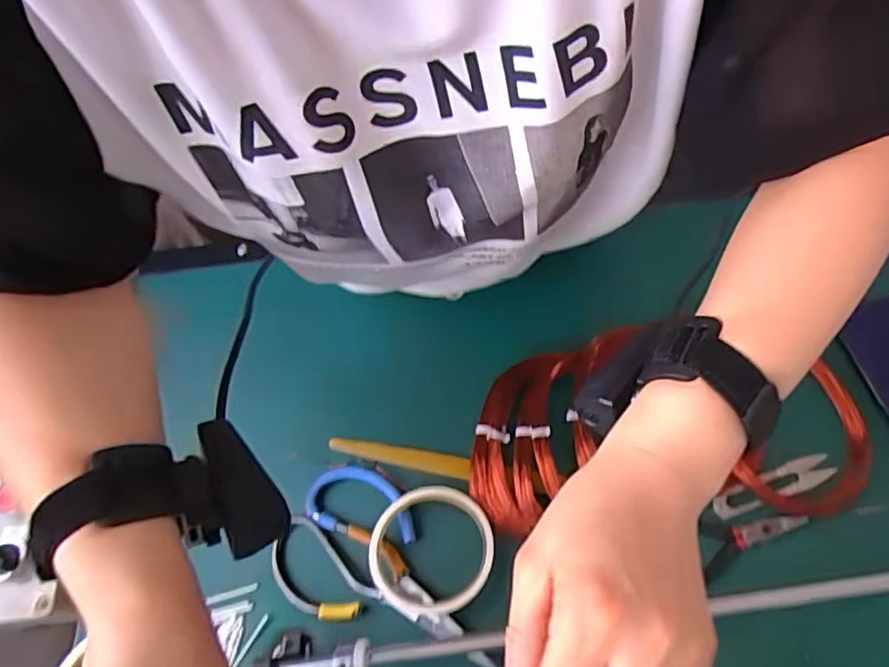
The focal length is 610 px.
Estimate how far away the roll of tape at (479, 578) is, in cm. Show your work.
Edges: (431, 485), (431, 615)
True size ~ 9.6 cm
Apparent size = 615 - 485 = 130 px
Distance from the camera = focal length * true size / apparent size = 610 * 9.6 / 130 = 45.0 cm
